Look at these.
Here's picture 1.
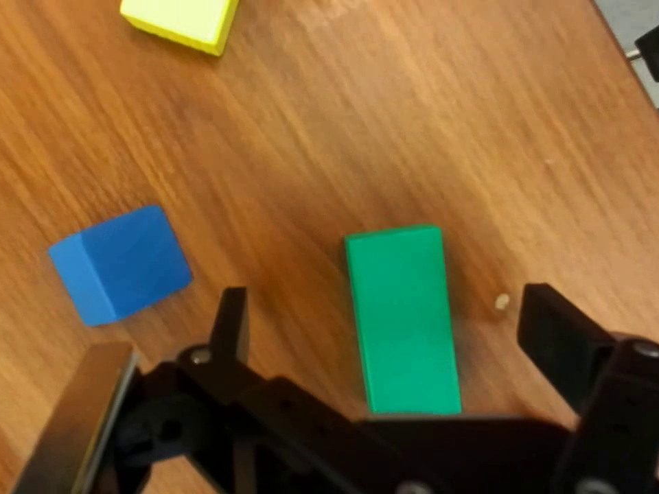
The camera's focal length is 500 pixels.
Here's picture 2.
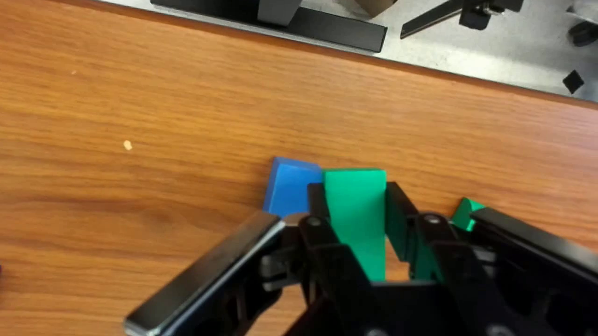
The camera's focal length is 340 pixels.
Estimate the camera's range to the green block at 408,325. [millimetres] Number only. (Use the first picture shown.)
157
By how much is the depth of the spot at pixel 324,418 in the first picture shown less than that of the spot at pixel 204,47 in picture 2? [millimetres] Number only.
113
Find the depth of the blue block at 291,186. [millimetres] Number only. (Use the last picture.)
184
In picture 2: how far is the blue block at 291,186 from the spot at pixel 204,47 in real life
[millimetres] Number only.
97
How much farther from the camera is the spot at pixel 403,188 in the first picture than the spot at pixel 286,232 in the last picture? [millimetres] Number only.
44
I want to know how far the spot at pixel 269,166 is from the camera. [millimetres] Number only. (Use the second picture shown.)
219
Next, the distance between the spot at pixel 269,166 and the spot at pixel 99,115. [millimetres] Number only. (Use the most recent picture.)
103
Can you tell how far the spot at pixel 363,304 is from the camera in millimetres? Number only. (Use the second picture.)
77
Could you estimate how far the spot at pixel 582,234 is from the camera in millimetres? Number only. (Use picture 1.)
175
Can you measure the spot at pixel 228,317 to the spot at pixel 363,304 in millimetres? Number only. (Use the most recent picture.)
35
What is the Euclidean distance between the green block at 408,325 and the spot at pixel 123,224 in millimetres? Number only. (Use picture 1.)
94
